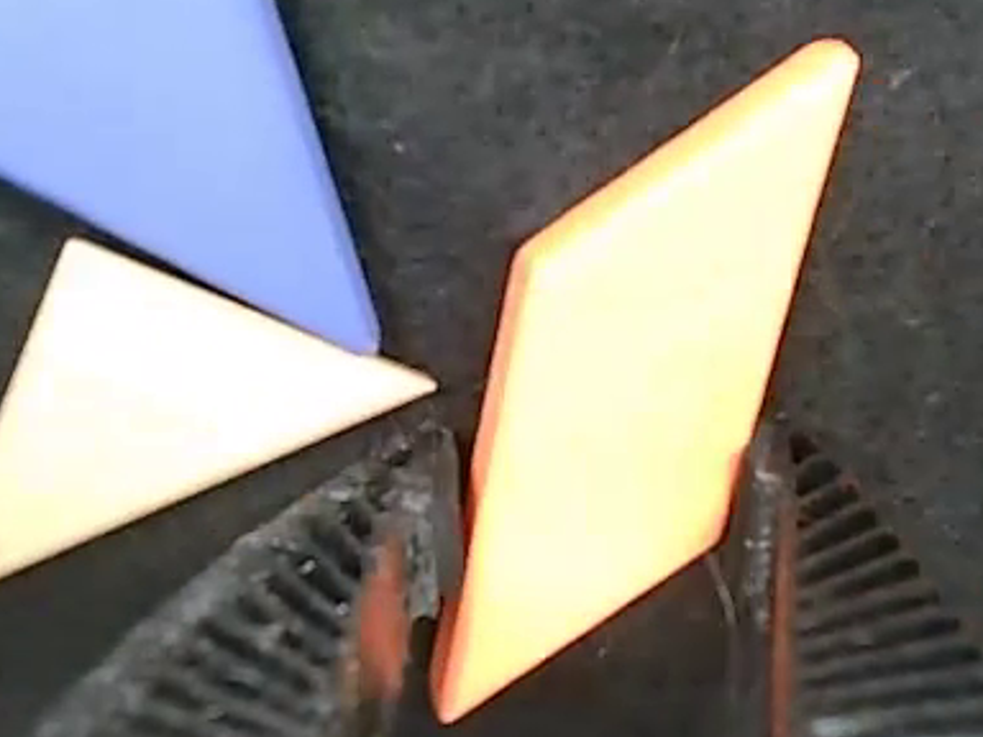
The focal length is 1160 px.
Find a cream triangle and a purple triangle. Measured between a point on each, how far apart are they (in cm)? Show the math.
Cream triangle: pixel (149, 408), depth ≈ 11.2 cm
Purple triangle: pixel (88, 21), depth ≈ 9.8 cm
Difference across the image ≈ 3.4 cm
Depth difference = 11.2 - 9.8 = 1.4 cm
Total distance = √(difference across the image² + depth difference²) = √(3.4² + 1.4²) = 3.7 cm
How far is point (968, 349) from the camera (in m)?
0.13
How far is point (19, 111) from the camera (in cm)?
9.9
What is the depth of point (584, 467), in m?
0.12
